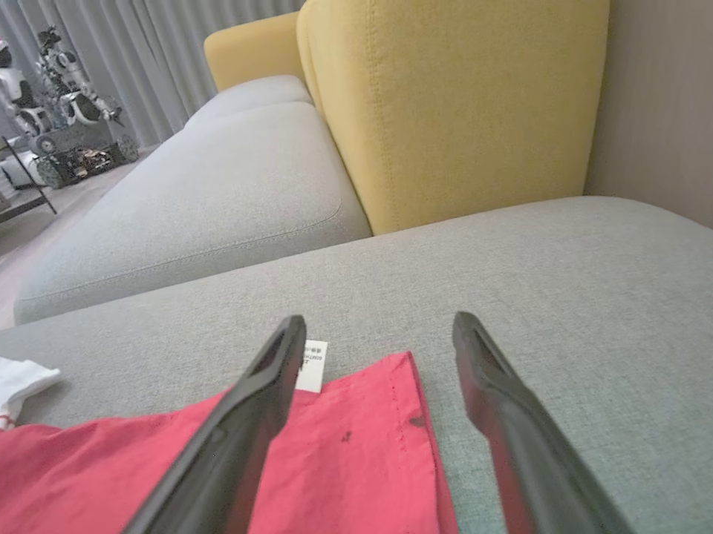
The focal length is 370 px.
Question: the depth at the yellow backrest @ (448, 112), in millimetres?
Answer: The depth of the yellow backrest @ (448, 112) is 428 millimetres.

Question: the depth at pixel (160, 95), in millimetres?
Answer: The depth of pixel (160, 95) is 3284 millimetres.

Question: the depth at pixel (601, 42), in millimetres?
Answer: The depth of pixel (601, 42) is 414 millimetres.

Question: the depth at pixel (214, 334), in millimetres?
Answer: The depth of pixel (214, 334) is 283 millimetres.

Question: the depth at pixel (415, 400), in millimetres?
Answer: The depth of pixel (415, 400) is 182 millimetres.

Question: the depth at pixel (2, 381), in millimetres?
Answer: The depth of pixel (2, 381) is 288 millimetres.

